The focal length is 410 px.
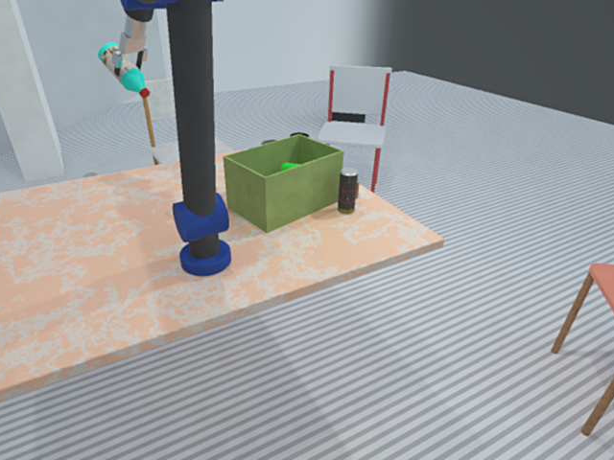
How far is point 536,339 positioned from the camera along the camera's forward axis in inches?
73.75

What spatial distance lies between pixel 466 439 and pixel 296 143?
46.51 inches

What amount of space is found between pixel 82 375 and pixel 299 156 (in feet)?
4.059

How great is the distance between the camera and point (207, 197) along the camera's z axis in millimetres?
891

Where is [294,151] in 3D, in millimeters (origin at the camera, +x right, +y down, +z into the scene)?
(-45, -262, 1371)

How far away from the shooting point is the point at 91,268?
39.08 inches

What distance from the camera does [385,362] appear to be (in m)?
1.732

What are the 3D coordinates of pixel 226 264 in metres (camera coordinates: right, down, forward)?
(-0.198, 0.083, 1.001)

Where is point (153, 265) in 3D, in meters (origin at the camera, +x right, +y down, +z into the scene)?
(-0.383, 0.089, 1.010)

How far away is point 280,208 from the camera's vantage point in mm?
1149

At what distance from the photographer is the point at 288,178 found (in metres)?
1.123

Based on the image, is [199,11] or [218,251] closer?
[199,11]

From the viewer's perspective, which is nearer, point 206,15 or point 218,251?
point 206,15

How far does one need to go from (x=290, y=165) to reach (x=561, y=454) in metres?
1.333

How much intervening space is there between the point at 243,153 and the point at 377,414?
1058 mm

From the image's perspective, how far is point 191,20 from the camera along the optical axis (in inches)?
25.65

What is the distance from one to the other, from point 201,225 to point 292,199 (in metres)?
0.325

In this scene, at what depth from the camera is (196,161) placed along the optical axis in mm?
820

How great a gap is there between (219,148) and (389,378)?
1.659 metres

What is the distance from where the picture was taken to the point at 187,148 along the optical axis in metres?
0.802
